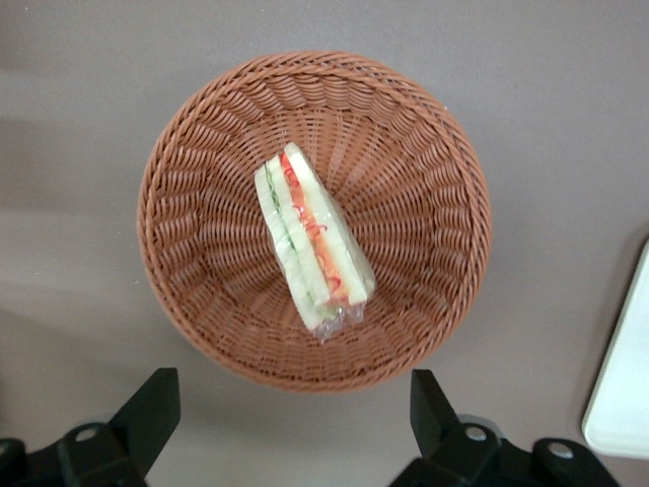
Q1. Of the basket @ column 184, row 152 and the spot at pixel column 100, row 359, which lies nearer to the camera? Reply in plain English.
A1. Between the basket @ column 184, row 152 and the spot at pixel column 100, row 359, the one more in the foreground is the basket @ column 184, row 152.

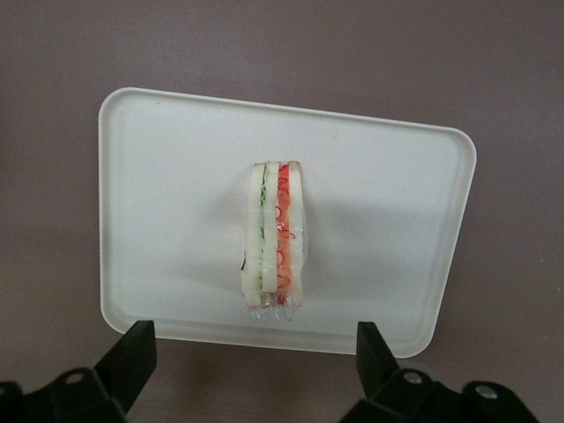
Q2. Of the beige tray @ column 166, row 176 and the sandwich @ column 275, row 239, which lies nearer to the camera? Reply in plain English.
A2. Between the beige tray @ column 166, row 176 and the sandwich @ column 275, row 239, the one more in the foreground is the sandwich.

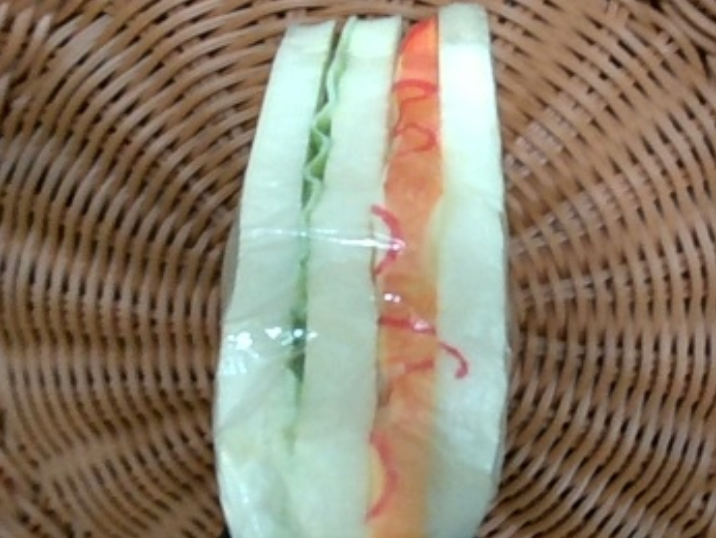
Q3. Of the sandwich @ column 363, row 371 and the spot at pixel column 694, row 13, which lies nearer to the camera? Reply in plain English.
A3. Between the sandwich @ column 363, row 371 and the spot at pixel column 694, row 13, the one more in the foreground is the sandwich @ column 363, row 371.

